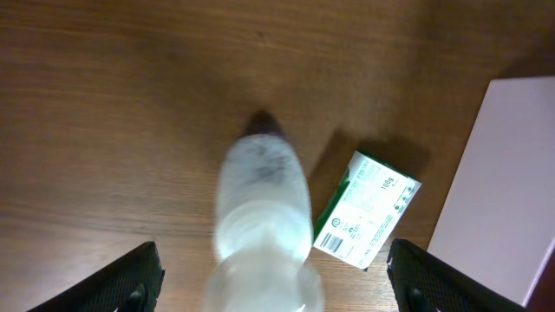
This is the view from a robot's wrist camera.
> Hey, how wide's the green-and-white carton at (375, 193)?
Best guess: 5.5 centimeters.
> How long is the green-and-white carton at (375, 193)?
Probably 8.5 centimeters.
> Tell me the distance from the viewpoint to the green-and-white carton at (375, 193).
22.1 centimeters, roughly.
